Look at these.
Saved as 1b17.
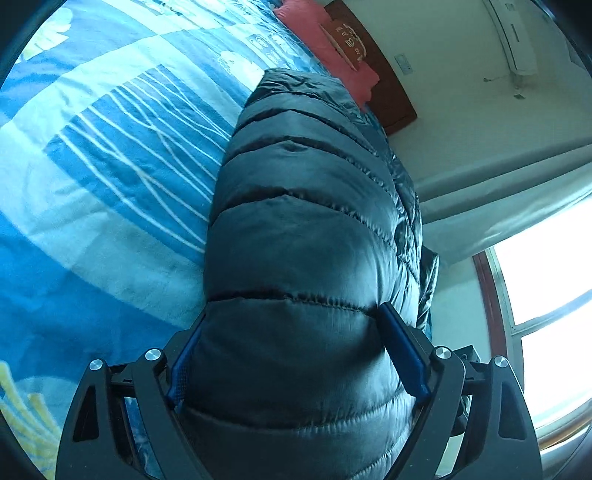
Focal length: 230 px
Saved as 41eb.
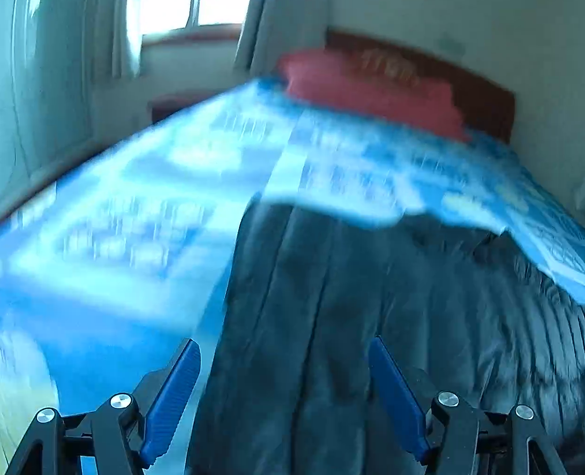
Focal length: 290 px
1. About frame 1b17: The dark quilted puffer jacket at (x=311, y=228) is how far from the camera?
97 mm.
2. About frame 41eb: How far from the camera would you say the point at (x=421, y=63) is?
1223 mm.
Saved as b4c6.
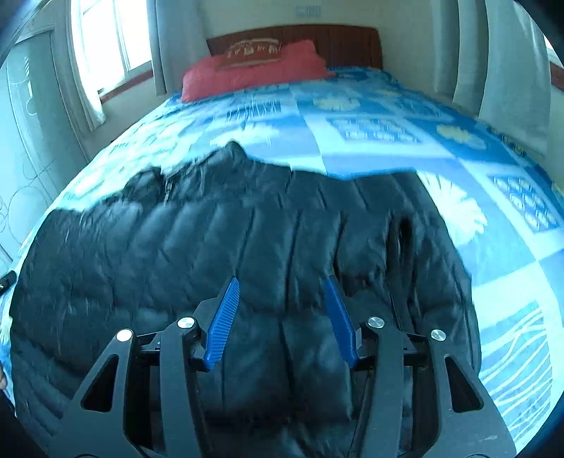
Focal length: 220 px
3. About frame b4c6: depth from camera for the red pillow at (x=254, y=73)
874 mm.
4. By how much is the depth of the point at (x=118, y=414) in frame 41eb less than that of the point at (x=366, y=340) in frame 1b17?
35 mm.
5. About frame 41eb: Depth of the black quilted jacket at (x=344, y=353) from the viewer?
181 mm.
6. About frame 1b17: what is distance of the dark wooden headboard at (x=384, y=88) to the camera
1300 mm.
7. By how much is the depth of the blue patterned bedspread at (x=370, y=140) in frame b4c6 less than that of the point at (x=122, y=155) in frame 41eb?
127 mm.
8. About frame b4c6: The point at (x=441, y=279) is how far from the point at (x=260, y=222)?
156 mm.
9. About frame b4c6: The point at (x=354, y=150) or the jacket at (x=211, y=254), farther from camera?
The point at (x=354, y=150).
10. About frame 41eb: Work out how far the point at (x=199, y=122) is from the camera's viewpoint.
660 mm.
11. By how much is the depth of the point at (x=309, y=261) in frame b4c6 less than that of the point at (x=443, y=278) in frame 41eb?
102 mm.
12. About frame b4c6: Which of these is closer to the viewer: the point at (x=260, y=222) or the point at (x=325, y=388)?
The point at (x=325, y=388).
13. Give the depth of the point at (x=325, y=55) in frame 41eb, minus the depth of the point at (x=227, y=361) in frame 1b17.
1089 mm.
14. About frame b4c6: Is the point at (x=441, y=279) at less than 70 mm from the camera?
No.
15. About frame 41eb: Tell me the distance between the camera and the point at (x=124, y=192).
351 mm.
